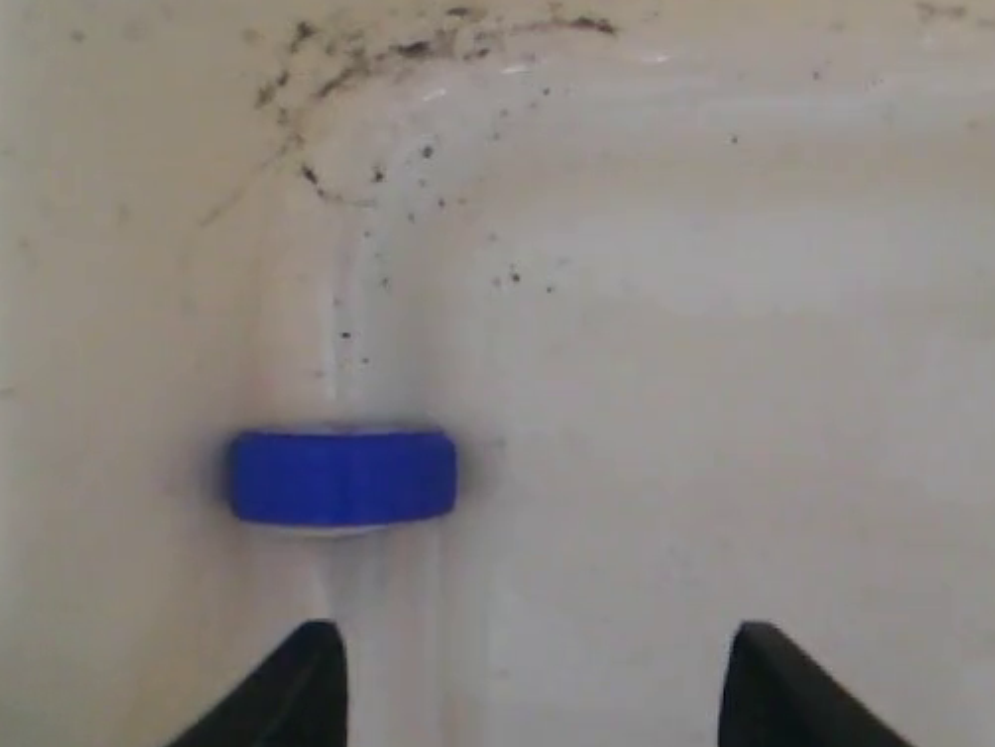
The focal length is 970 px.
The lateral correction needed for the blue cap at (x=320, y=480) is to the left.
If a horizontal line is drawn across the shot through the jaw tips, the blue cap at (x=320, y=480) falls above it.
